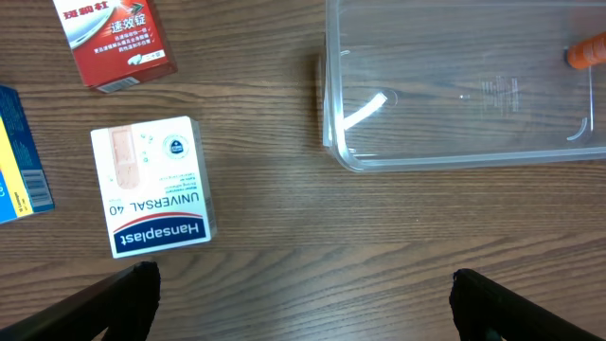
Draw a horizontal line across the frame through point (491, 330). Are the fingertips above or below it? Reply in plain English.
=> In the frame, the fingertips are above point (491, 330).
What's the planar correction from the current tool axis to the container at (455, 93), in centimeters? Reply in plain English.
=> To face the container at (455, 93) head-on, the hand should translate 15.7 cm right and 0.6 cm up.
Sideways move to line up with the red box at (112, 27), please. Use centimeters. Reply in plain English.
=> In the left-right direction, the red box at (112, 27) is displaced from the claw by 15.9 cm left.
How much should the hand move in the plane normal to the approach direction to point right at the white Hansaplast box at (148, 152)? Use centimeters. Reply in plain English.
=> In the end effector's frame, pointing the fingers straight at the white Hansaplast box at (148, 152) calls for a shift of 12.8 cm left and 2.5 cm down.
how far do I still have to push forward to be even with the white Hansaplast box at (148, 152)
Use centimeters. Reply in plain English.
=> Only counting the approach direction, the white Hansaplast box at (148, 152) is forward of the fingertip plane by 16.2 cm.
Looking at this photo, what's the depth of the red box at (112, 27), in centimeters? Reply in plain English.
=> The red box at (112, 27) is at a depth of 25.3 cm.
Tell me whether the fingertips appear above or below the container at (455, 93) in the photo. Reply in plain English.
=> In the photo, the fingertips are below the container at (455, 93).
